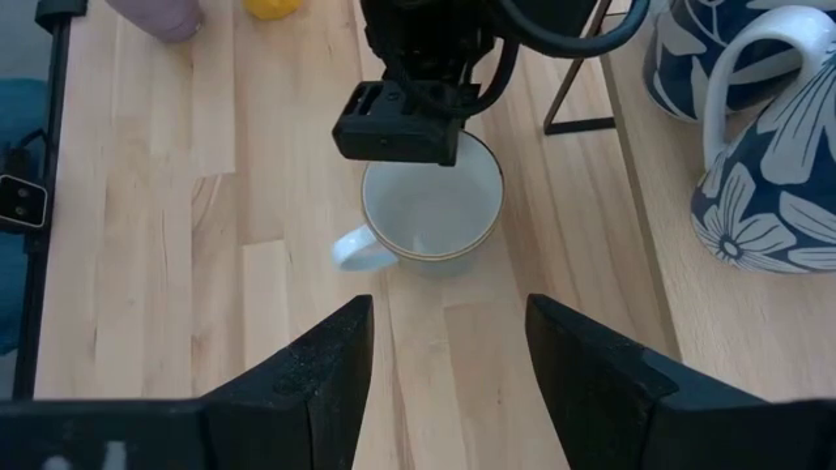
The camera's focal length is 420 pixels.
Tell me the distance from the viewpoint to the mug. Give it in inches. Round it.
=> About 11 in.
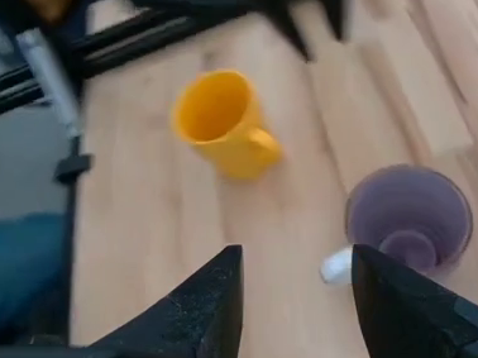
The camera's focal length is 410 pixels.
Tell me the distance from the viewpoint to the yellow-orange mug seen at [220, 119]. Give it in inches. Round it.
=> About 19 in.
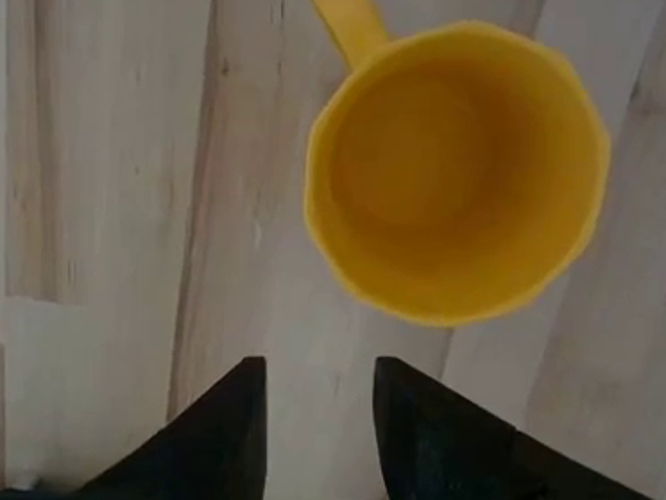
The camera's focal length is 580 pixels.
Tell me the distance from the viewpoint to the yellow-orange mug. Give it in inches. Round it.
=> About 10 in.
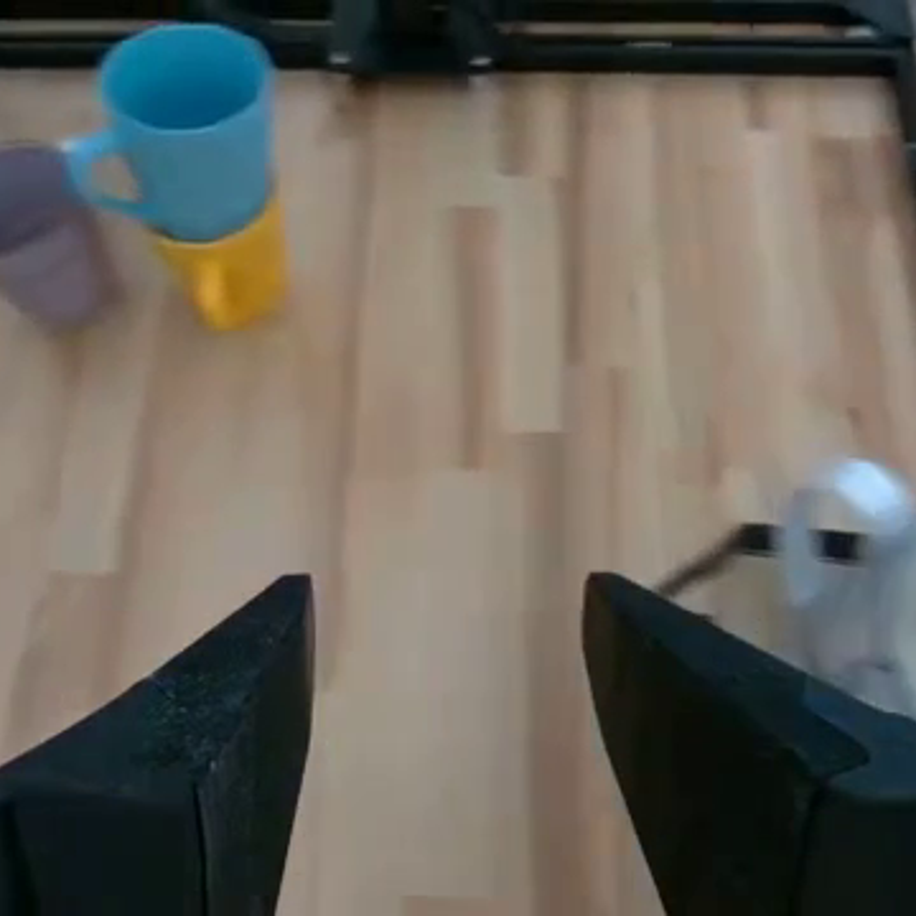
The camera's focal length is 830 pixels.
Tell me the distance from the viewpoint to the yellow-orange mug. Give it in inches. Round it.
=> About 19 in.
